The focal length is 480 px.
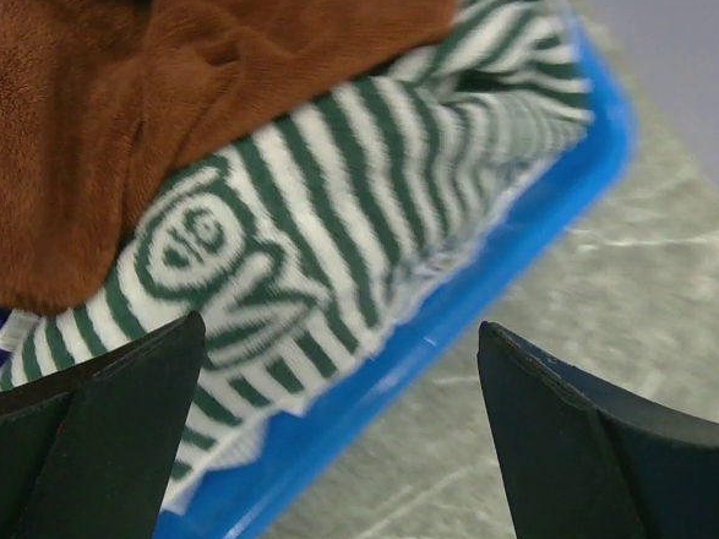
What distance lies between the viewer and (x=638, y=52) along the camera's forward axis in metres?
0.437

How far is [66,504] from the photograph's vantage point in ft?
0.266

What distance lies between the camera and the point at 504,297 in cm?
40.8

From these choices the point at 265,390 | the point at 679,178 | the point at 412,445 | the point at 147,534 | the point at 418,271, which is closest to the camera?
the point at 147,534

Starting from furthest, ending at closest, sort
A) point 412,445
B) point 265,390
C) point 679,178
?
point 679,178 → point 412,445 → point 265,390

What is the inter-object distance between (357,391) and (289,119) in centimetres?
14.5

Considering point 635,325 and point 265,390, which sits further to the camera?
point 635,325

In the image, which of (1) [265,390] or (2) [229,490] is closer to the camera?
(1) [265,390]

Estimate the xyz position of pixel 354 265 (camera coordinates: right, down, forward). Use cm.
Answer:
(-0.2, -0.2, 18.7)

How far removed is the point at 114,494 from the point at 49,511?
0.021 metres

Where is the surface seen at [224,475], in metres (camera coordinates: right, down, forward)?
(-0.072, 0.111, 0.255)

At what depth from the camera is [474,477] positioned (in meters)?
0.395

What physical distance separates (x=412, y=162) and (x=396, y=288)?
0.217ft

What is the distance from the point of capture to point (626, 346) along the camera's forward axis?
43.8 centimetres

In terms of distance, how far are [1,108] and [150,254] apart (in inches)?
2.41

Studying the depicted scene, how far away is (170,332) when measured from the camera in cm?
12.8

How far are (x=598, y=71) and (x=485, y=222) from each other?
0.395 feet

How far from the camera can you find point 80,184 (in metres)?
0.155

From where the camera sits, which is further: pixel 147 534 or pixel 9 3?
pixel 9 3

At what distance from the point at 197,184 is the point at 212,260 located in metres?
0.027

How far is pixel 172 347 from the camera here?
125mm

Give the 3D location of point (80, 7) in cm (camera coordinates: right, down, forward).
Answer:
(-9.8, -9.2, 16.7)

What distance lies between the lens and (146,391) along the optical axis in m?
0.111
